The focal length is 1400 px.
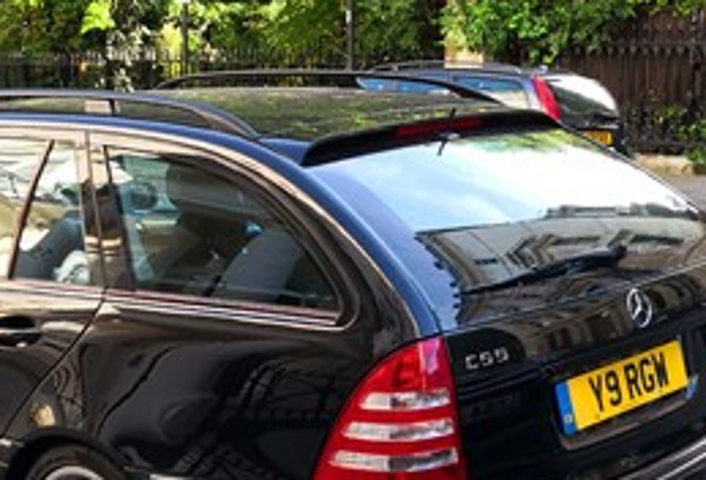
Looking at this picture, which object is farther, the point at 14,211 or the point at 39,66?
the point at 39,66

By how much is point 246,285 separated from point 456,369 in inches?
23.5

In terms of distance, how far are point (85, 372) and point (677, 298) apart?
1632mm

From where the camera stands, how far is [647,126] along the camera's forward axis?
1901 centimetres

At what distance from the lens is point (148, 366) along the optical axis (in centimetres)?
355

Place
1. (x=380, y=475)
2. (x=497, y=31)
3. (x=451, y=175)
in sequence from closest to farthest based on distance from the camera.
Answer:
(x=380, y=475) → (x=451, y=175) → (x=497, y=31)

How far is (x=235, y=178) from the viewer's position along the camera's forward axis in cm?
369

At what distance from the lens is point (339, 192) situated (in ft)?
11.7

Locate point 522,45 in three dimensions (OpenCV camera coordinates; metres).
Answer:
(2.37, -2.76, 20.03)

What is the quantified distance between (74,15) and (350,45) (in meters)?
9.57

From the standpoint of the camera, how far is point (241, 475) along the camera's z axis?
134 inches

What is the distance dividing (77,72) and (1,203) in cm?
2180

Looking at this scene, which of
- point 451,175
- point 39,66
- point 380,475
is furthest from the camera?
point 39,66

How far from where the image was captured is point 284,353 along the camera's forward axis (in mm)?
3362

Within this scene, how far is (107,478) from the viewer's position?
143 inches

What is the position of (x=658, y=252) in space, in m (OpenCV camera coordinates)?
(0.85, 0.03, 4.03)

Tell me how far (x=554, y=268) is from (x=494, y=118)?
2.61 ft

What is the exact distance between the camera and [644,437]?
3.79 metres

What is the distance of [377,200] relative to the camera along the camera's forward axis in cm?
362

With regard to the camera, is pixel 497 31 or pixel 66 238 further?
pixel 497 31

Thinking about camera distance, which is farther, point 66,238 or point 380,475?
point 66,238

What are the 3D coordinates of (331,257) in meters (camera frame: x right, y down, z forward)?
(-0.06, 0.04, 3.43)

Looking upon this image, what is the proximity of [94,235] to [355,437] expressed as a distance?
107 centimetres
